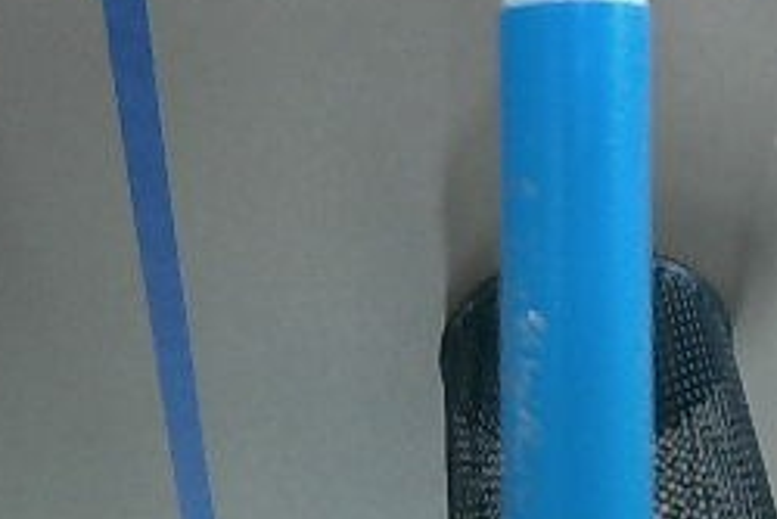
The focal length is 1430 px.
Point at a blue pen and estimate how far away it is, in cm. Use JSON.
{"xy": [570, 23], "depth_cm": 12.2}
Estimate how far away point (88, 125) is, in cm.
35.2
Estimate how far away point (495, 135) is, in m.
0.359
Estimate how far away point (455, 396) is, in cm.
38.2
